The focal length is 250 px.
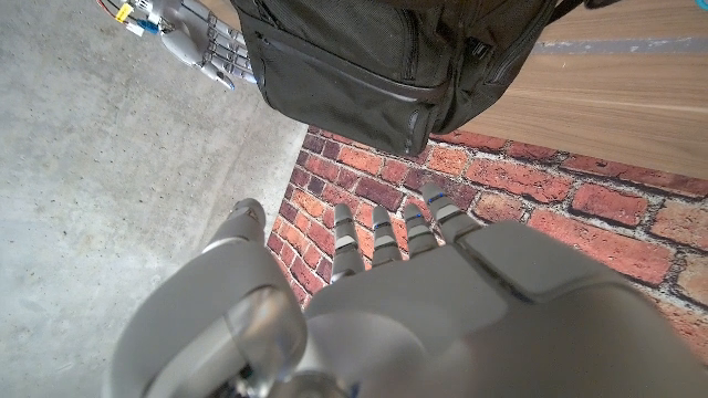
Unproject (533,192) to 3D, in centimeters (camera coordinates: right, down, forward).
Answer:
(36.9, -2.2, 49.1)

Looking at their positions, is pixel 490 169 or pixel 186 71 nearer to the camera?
pixel 490 169

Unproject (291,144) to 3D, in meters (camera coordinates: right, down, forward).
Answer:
(-0.258, -0.252, 1.112)

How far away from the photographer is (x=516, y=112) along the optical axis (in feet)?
1.453

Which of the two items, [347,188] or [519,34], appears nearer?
[519,34]

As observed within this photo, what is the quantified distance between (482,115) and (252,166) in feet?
2.814

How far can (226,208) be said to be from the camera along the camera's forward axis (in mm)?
1017

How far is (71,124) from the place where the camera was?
2.133 feet

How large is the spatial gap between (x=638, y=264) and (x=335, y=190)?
0.702m

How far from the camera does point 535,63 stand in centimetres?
33.0

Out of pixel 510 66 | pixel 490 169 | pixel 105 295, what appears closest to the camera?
pixel 510 66

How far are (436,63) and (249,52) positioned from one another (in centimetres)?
27.0

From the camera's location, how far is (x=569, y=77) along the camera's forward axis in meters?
0.325

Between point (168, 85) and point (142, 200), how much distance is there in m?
0.355

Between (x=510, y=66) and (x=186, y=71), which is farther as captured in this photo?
(x=186, y=71)

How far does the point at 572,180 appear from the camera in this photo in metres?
0.459

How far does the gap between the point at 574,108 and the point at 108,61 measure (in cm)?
104.1

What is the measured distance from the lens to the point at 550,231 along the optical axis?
1.498 feet

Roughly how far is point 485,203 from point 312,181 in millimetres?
618

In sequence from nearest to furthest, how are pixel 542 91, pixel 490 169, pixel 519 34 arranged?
pixel 519 34
pixel 542 91
pixel 490 169

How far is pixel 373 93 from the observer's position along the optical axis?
338 mm

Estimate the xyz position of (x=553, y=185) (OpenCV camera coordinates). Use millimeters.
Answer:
(395, -35, 474)

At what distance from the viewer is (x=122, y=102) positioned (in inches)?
27.60
